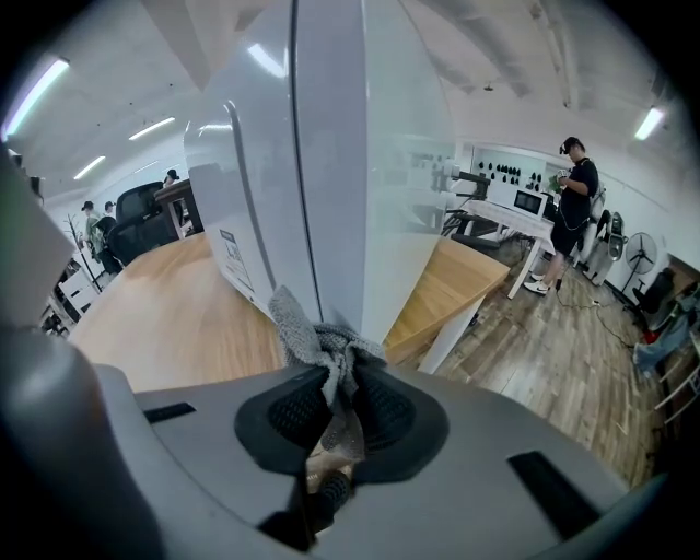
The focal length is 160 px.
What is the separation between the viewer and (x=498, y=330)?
40.05 inches

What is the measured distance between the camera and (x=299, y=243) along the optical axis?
0.096 metres

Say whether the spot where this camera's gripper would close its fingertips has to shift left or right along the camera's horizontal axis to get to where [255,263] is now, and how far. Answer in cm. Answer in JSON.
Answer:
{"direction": "left", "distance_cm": 7.4}

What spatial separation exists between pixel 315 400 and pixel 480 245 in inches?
36.16

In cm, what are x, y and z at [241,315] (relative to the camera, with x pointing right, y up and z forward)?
(-15.2, -5.3, 20.7)

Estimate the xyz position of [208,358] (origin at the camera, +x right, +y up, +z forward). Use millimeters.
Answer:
(-170, -97, 153)

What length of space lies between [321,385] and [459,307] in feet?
0.746

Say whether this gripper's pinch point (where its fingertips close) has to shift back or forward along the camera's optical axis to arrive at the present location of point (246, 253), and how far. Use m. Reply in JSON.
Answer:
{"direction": "forward", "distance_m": 0.028}

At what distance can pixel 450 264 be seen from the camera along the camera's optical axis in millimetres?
313

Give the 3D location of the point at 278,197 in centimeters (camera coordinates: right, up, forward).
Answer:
(-4.1, 4.7, 8.7)

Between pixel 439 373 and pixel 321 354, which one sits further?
pixel 439 373

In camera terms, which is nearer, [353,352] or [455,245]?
[353,352]

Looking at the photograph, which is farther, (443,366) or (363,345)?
(443,366)

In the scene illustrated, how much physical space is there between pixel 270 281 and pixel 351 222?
92 mm

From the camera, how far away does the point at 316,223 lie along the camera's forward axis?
0.271 feet

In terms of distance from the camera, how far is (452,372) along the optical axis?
816 mm

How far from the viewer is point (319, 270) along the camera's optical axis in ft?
0.319

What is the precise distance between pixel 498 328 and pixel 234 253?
1638 mm

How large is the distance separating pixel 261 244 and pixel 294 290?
0.143 feet

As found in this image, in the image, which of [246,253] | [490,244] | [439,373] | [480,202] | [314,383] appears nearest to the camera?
[314,383]

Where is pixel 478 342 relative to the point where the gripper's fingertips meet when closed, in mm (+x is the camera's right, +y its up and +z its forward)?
(921, -406, 847)

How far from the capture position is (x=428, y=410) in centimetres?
5.0

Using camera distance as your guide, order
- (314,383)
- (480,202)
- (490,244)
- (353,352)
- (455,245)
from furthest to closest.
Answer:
(480,202) → (490,244) → (455,245) → (353,352) → (314,383)

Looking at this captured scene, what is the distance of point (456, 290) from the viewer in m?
0.246

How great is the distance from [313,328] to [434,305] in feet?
0.627

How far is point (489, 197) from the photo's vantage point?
136.5 cm

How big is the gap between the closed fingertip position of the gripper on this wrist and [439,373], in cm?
102.5
